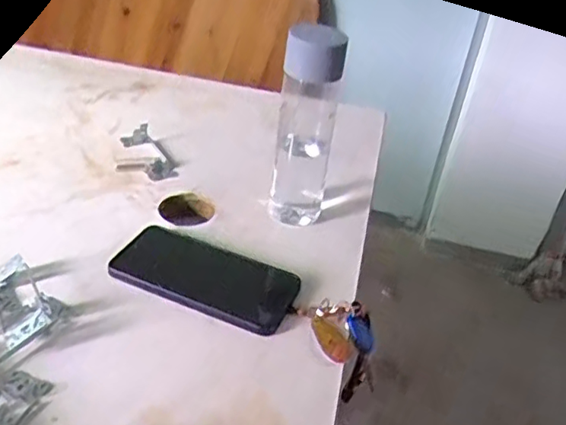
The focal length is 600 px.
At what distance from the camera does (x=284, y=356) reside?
48.3cm

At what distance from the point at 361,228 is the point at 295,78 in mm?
172

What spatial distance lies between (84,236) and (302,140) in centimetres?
24.3

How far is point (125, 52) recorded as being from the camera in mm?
1603

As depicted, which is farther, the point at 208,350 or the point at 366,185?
the point at 366,185

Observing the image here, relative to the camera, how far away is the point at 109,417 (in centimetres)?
42.3

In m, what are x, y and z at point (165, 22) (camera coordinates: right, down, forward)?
(-0.305, -0.493, 1.559)

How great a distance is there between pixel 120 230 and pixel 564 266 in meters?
1.37

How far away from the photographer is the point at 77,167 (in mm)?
681

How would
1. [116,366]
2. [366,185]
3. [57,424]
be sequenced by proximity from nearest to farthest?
[57,424]
[116,366]
[366,185]

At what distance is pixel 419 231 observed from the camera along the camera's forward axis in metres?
1.75

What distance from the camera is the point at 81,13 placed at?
1544 mm

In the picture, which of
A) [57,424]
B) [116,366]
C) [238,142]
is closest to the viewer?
[57,424]

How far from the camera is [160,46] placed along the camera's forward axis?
5.243 feet

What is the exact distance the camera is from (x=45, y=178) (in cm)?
65.1

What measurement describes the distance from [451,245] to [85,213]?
4.219ft

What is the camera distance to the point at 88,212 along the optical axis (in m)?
0.61

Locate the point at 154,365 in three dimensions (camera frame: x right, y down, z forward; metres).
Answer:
(-0.098, 0.117, 0.460)

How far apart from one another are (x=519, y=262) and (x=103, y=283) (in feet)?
4.47

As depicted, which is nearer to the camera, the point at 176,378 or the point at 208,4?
the point at 176,378

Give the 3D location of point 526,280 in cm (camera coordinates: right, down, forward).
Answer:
(63.9, 17.9, 157.7)

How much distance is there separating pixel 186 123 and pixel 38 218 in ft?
1.05
